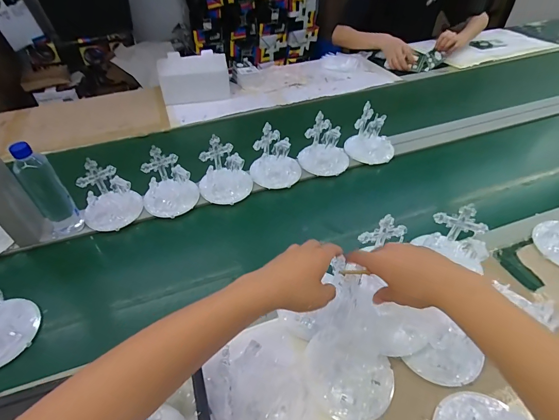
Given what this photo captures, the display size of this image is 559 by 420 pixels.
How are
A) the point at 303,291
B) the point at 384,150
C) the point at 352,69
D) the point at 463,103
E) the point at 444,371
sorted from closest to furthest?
1. the point at 303,291
2. the point at 444,371
3. the point at 384,150
4. the point at 352,69
5. the point at 463,103

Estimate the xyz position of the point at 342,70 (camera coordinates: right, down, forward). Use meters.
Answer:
(0.246, -0.553, 1.302)

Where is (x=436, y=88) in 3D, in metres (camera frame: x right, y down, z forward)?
(0.616, -0.482, 1.321)

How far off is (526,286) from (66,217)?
0.942 m

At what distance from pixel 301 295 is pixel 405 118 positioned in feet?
3.895

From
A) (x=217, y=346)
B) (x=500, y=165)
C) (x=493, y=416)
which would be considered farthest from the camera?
(x=500, y=165)

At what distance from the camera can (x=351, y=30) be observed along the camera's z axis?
55.38 inches

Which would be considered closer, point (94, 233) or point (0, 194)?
point (0, 194)

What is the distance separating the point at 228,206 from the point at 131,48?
2.258 meters

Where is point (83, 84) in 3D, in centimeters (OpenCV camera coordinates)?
(-147.0, -93.7, 232.1)

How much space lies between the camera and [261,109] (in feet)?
3.558

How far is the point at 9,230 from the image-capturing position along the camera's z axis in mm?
681

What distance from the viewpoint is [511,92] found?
1.477 metres

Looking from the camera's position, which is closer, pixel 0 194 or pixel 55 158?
pixel 0 194

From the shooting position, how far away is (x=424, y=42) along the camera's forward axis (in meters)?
1.503

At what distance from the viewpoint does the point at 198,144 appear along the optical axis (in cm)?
105.5

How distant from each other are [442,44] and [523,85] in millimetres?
470

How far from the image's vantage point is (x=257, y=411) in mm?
439

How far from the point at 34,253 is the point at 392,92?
1.224 m

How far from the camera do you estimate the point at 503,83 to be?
1478 mm

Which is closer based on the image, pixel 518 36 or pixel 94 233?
pixel 94 233

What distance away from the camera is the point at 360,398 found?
0.459 m

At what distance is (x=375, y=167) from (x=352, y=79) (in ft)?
1.773
